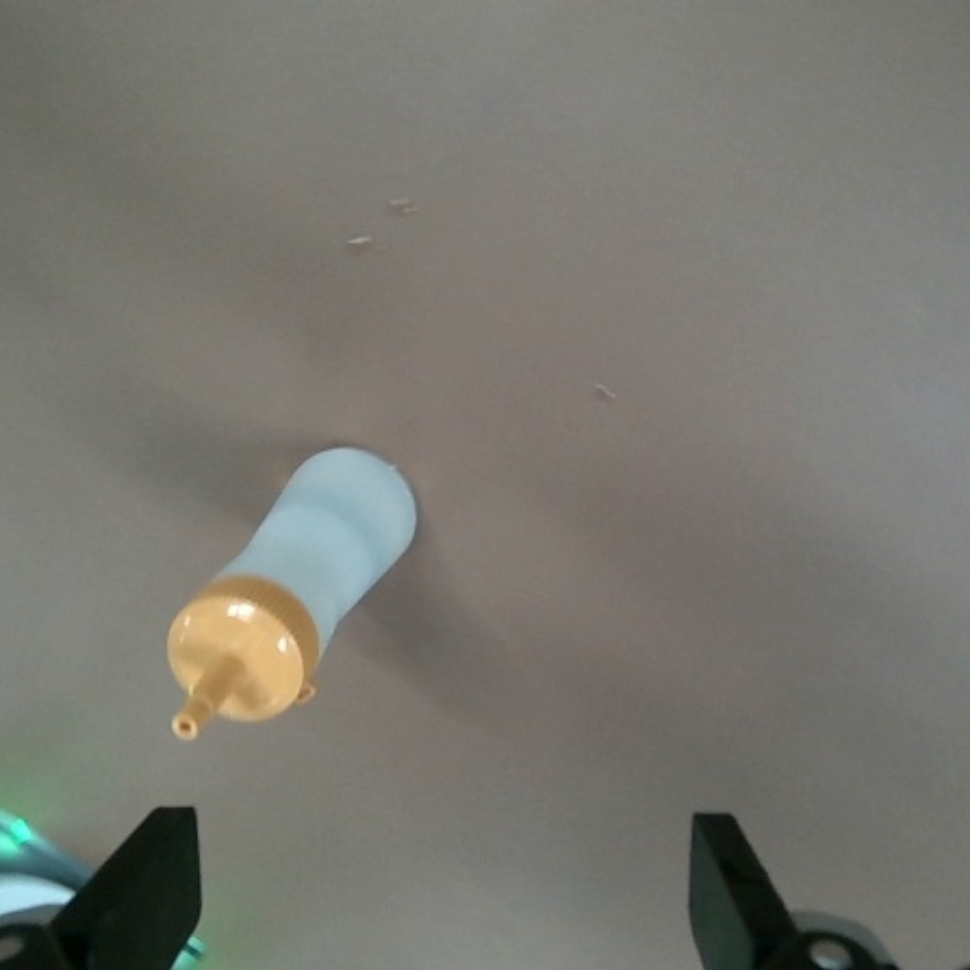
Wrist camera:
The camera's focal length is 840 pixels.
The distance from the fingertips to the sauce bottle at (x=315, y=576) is 186mm.
